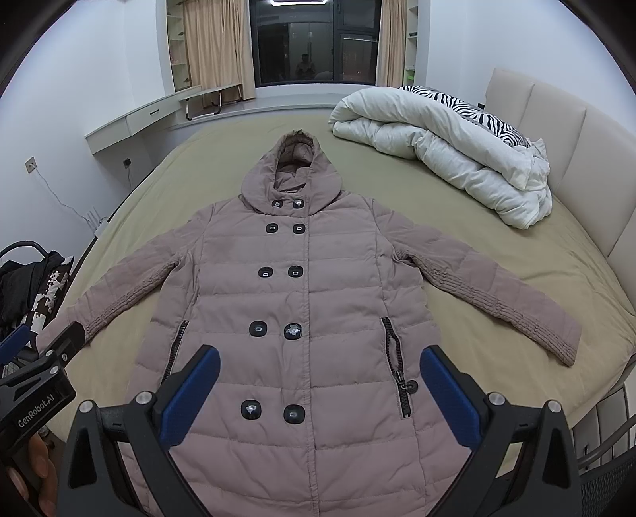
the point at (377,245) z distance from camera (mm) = 461
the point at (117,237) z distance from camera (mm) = 542
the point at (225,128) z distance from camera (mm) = 1189
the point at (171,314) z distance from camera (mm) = 354
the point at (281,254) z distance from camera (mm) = 449
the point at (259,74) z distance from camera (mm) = 2240
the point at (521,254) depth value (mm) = 488
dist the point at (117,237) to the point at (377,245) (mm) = 725
